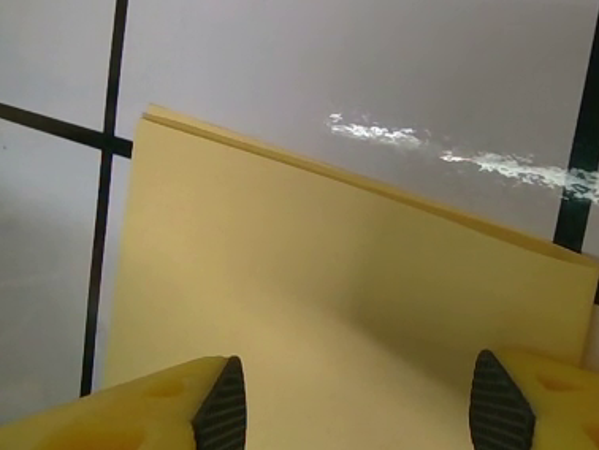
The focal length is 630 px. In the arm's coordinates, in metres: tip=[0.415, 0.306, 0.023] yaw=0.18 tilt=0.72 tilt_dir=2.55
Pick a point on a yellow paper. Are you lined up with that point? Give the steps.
Yellow paper: pixel (357, 295)
Where the gripper would land, going straight down: (393, 368)
Offset right in the picture ≈ -0.006 m
Offset up in the picture ≈ 0.011 m
Picture right, in the arm's axes = (cos(yaw), sin(yaw)) = (cos(0.18), sin(0.18)) = (0.984, 0.179)
Picture up, in the arm's axes = (-sin(yaw), cos(yaw)) = (-0.179, 0.984)
Move = offset right × picture right + offset up × picture up = -0.006 × (0.984, 0.179) + 0.011 × (-0.179, 0.984) = (-0.008, 0.010) m
New position = tip + move = (0.415, 0.306) + (-0.008, 0.010) = (0.407, 0.316) m
Length of the move = √((-0.008)² + 0.010²) = 0.013 m
Lined up (within 0.02 m)? 0.013 < 0.02, so yes
